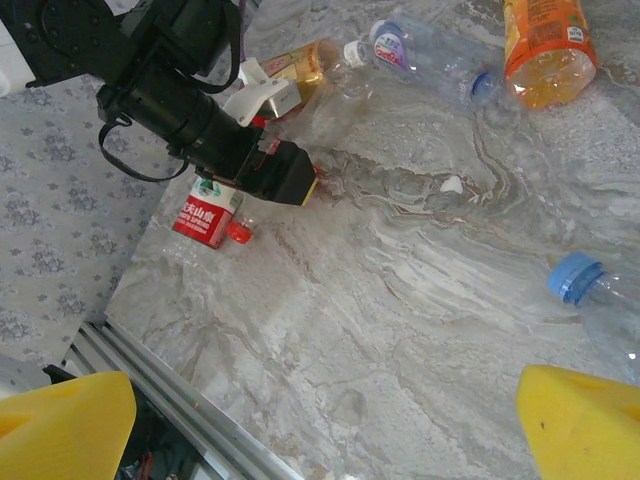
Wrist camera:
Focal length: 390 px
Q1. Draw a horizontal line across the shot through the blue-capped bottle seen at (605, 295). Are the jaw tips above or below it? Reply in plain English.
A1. In the shot, the jaw tips are below the blue-capped bottle seen at (605, 295).

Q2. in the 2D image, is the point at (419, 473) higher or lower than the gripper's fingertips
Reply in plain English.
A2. The point at (419, 473) is lower in the 2D image.

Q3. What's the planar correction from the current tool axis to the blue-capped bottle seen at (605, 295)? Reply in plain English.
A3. Move 19.0 cm to the right and 7.2 cm down.

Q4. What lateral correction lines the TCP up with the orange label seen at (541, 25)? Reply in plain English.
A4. 16.9 cm to the right or so.

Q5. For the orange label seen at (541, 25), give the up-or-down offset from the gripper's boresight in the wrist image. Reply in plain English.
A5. You need 9.5 cm up.

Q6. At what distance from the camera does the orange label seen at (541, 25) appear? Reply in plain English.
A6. It's 29.6 cm away.

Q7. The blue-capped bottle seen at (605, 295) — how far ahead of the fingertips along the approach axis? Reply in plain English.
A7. 14.9 cm ahead.

